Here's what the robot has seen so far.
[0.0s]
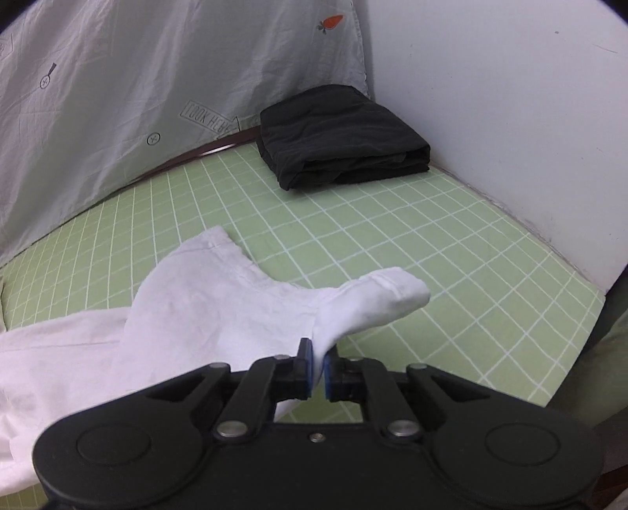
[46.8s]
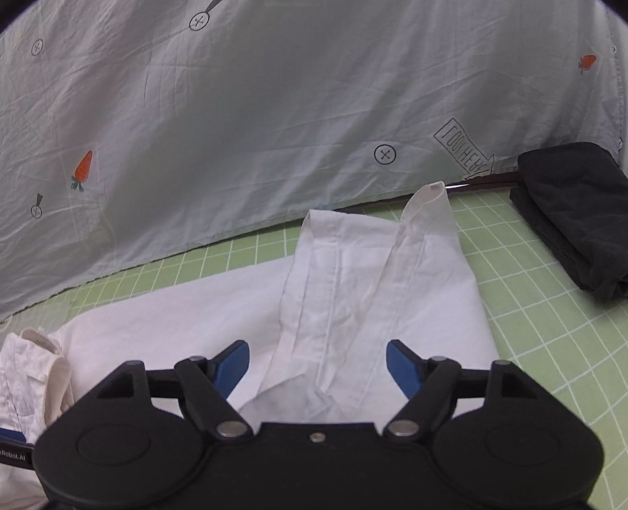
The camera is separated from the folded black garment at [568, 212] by 26.7 centimeters.
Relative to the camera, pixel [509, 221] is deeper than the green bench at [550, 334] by 13.6 centimeters.
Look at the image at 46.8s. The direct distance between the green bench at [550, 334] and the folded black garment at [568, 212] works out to 17.7 centimeters.
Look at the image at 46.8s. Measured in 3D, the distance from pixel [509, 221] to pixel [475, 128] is 13.7 centimeters.
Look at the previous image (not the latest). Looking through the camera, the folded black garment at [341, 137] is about 41.9 centimeters away.
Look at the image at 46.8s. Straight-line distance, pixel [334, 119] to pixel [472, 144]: 19.6 centimeters.
